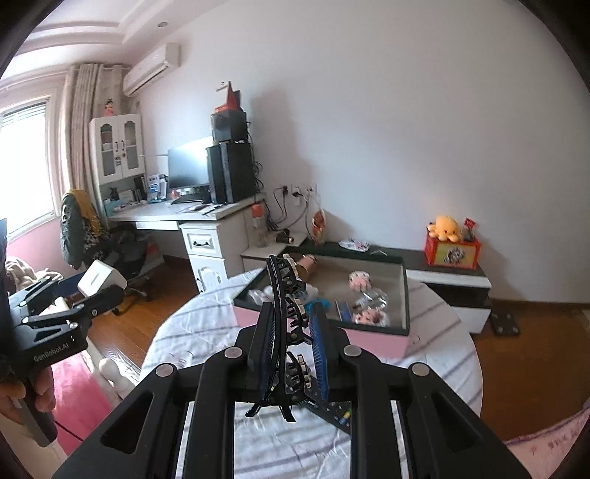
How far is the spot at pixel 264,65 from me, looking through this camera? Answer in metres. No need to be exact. 1.15 m
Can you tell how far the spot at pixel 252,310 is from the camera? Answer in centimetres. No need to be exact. 35 cm
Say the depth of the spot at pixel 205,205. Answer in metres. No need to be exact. 1.30 m
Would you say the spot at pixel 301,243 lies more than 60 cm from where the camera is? Yes
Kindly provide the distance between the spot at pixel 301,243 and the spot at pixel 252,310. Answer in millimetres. 1105 mm
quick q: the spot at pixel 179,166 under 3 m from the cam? Yes
